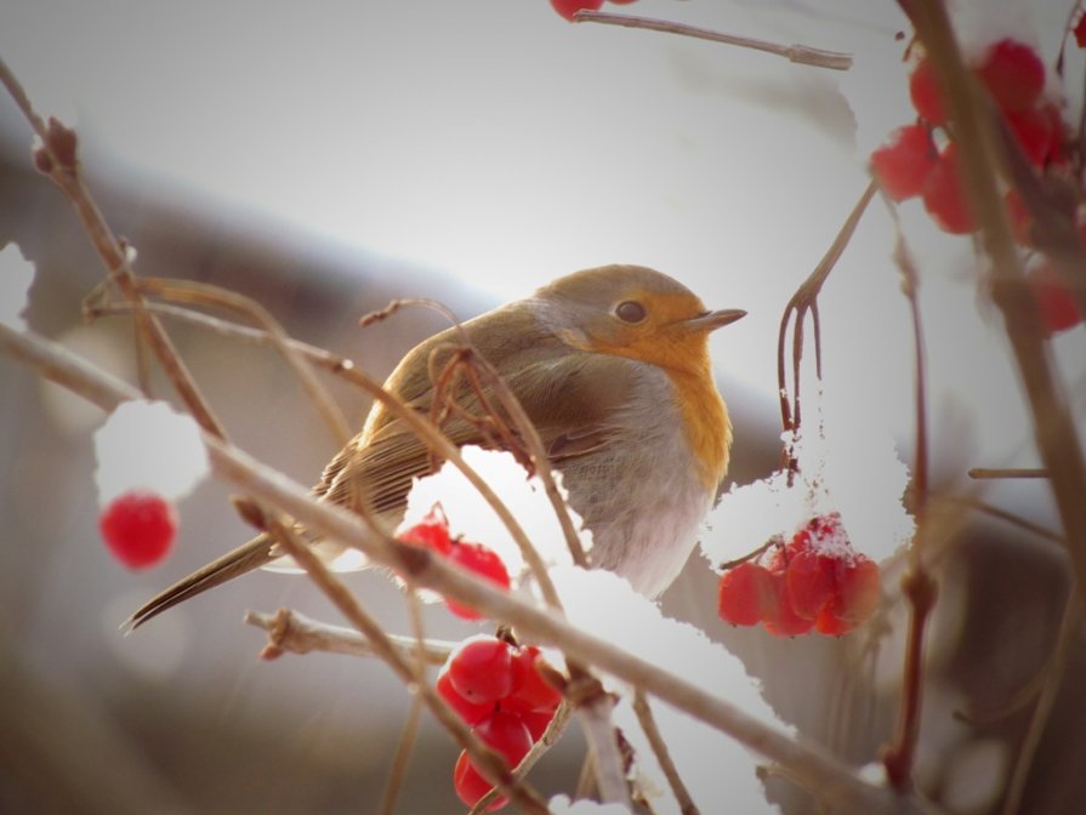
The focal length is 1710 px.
How wide is the berry stem near (801, 312), for grasping purposes, in millimetres? Tell me briefly.
Maybe 8 mm.
How far is the berry stem near (801, 312) to the bare branch near (720, 36), in millimetres? Answer in a sentence.
My estimate is 60 mm.
Estimate how far from the lens the bare branch near (720, 36) is. Use millimetres. Answer in a sentence.
I'd say 348 mm.
